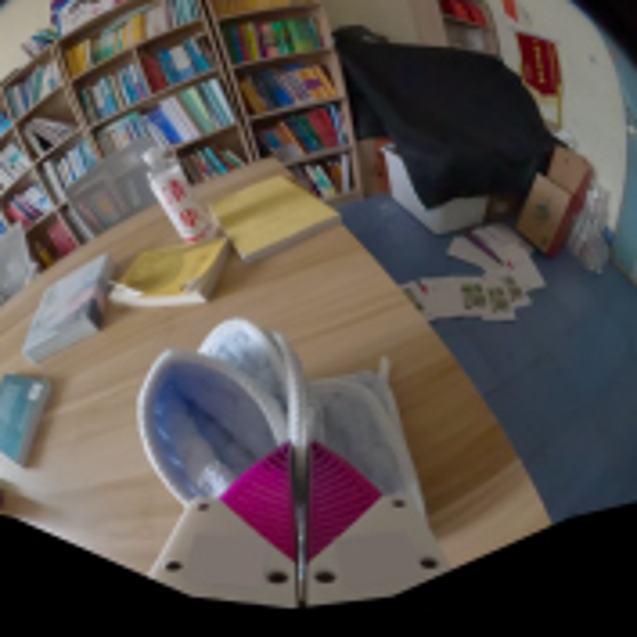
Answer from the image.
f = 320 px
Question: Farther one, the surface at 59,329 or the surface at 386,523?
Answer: The surface at 59,329

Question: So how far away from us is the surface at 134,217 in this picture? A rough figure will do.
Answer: 76 cm

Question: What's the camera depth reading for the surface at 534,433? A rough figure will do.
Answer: 85 cm

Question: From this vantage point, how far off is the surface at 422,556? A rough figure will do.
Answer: 7 cm

